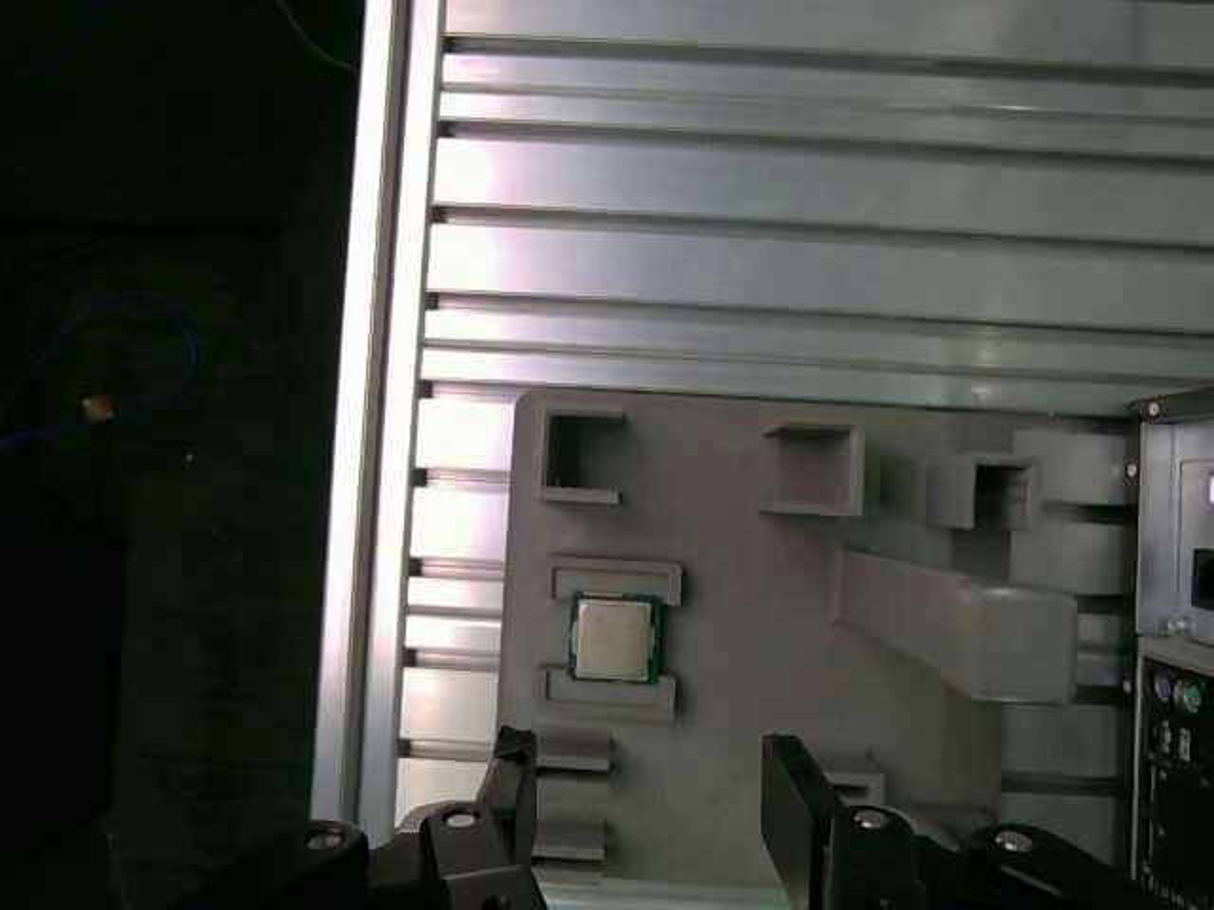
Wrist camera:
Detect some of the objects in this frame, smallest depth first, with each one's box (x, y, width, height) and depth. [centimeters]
computer processor chip: [569, 593, 93, 89], 31.1 cm
blue cable: [0, 292, 199, 159], 121.0 cm

